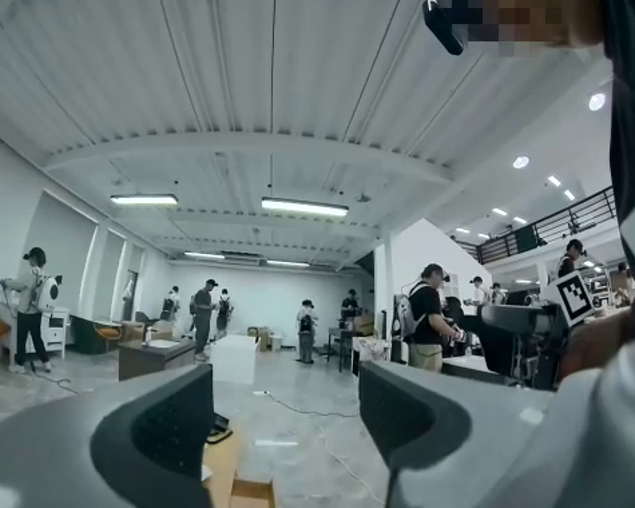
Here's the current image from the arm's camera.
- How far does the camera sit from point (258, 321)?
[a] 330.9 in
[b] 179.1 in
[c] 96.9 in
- [b]
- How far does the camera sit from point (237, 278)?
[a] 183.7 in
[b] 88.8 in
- [a]
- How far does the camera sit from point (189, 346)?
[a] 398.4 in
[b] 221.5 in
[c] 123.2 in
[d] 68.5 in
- [d]
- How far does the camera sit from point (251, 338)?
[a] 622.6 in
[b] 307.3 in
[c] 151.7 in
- [c]
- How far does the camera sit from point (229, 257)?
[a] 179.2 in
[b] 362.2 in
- [a]
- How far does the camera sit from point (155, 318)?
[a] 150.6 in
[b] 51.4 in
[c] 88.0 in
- [a]
